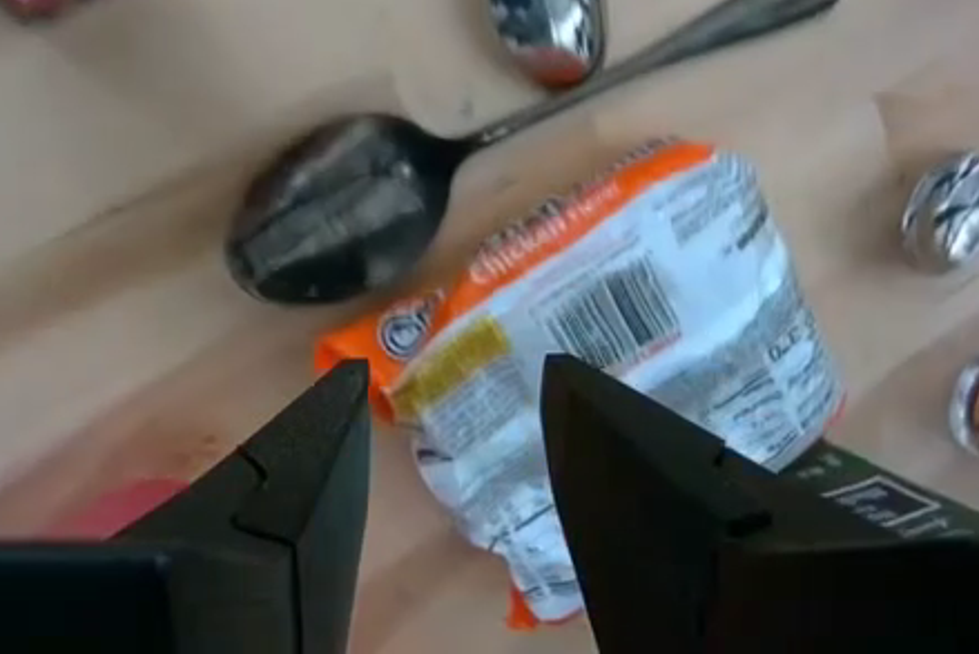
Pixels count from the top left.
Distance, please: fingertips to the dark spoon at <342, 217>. Estimated at 73 mm.
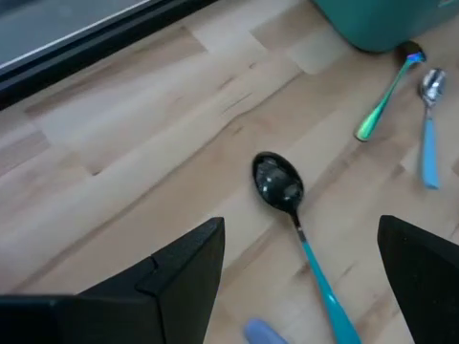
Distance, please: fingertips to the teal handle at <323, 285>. Estimated at 169 mm.
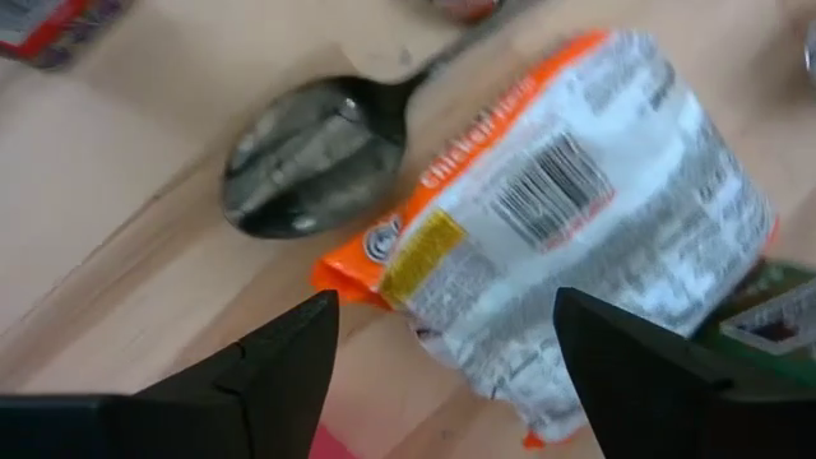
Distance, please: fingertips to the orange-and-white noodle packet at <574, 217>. Estimated at 46 mm.
